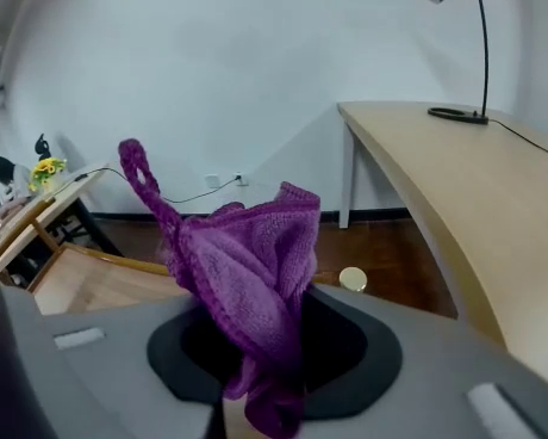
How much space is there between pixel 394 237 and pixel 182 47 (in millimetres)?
1458

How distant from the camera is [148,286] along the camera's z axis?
238 millimetres

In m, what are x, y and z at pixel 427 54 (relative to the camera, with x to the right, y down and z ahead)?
(0.560, -0.585, 0.357)

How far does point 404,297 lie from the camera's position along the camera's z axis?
0.721 m

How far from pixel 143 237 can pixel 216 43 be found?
5.124ft

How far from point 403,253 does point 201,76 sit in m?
1.329

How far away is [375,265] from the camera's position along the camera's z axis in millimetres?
876

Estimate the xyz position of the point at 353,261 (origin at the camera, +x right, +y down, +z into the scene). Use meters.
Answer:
(0.429, 0.239, 0.929)

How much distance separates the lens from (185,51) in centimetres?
52.2

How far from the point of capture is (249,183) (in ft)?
3.074

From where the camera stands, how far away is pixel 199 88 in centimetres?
62.9

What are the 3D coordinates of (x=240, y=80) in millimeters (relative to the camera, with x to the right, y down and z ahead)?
(-143, -547, 586)

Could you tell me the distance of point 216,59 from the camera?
527 mm

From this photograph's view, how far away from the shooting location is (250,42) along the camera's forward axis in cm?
46.2

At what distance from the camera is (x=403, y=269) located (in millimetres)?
815
